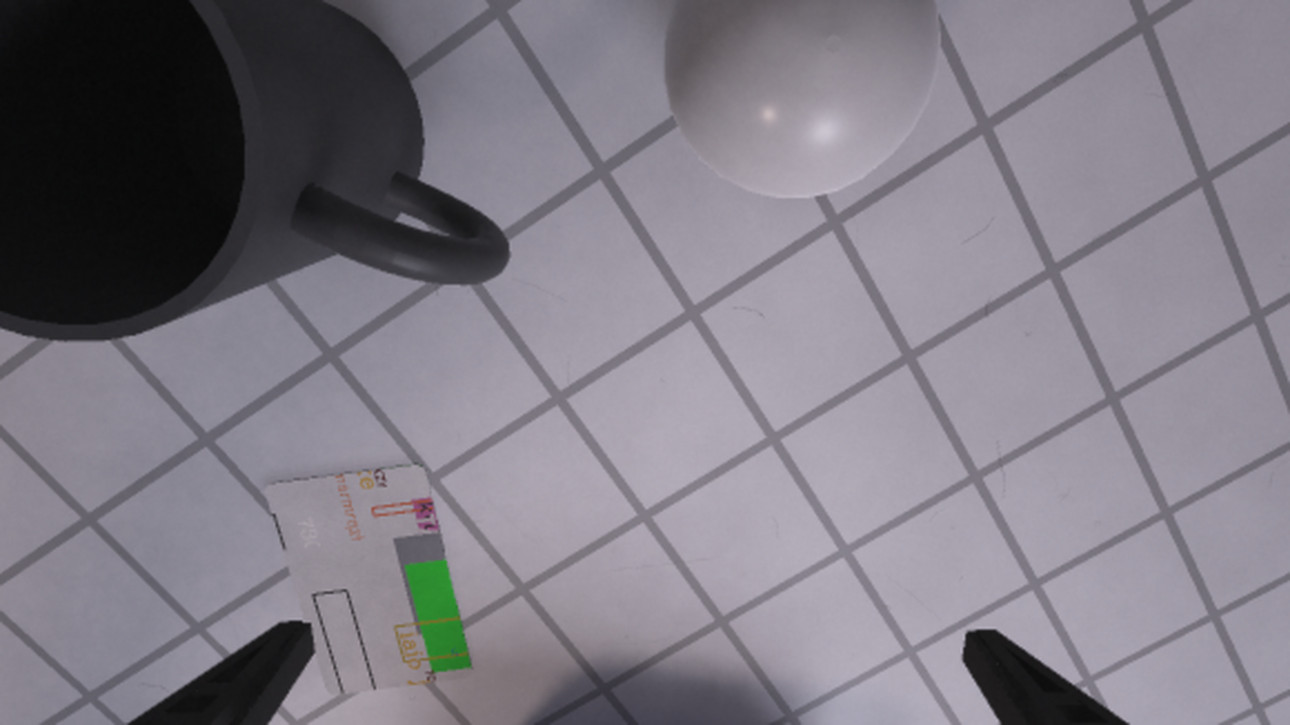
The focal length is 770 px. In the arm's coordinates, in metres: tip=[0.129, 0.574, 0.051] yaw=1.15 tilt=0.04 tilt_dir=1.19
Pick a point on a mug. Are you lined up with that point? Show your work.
Mug: at (147, 121)
Where the gripper would land: (626, 380)
Gap right in the image ≈ -0.127 m
Gap up in the image ≈ 0.078 m
Image right, in the arm's axes = (cos(yaw), sin(yaw)) = (cos(1.15), sin(1.15)) = (0.408, 0.913)
Image up, in the arm's axes = (-sin(yaw), cos(yaw)) = (-0.913, 0.408)
Move = gap right × image right + gap up × image up = -0.127 × (0.408, 0.913) + 0.078 × (-0.913, 0.408) = (-0.123, -0.084) m
Goal = tip + move = (0.129, 0.574) + (-0.123, -0.084) = (0.006, 0.490) m
Distance to move = √((-0.123)² + (-0.084)²) = 0.149 m
Lined up (within 0.02 m)? 0.149 ≥ 0.02, so no
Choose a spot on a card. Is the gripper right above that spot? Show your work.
Card: at (372, 577)
Where the gripper would land: (626, 380)
Gap right in the image ≈ -0.089 m
Gap up in the image ≈ -0.071 m
Image right, in the arm's axes = (cos(yaw), sin(yaw)) = (cos(1.15), sin(1.15)) = (0.408, 0.913)
Image up, in the arm's axes = (-sin(yaw), cos(yaw)) = (-0.913, 0.408)
Move = gap right × image right + gap up × image up = -0.089 × (0.408, 0.913) + (-0.071) × (-0.913, 0.408) = (0.029, -0.110) m
Goal = tip + move = (0.129, 0.574) + (0.029, -0.110) = (0.158, 0.464) m
Distance to move = √(0.029² + (-0.110)²) = 0.114 m
Lined up (within 0.02 m)? 0.114 ≥ 0.02, so no
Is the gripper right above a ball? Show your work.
Ball: at (801, 50)
Where the gripper would land: (626, 380)
Gap right in the image ≈ 0.035 m
Gap up in the image ≈ 0.093 m
Image right, in the arm's axes = (cos(yaw), sin(yaw)) = (cos(1.15), sin(1.15)) = (0.408, 0.913)
Image up, in the arm's axes = (-sin(yaw), cos(yaw)) = (-0.913, 0.408)
Move = gap right × image right + gap up × image up = 0.035 × (0.408, 0.913) + 0.093 × (-0.913, 0.408) = (-0.071, 0.070) m
Goal = tip + move = (0.129, 0.574) + (-0.071, 0.070) = (0.058, 0.644) m
Distance to move = √((-0.071)² + 0.070²) = 0.100 m
Lined up (within 0.02 m)? 0.100 ≥ 0.02, so no
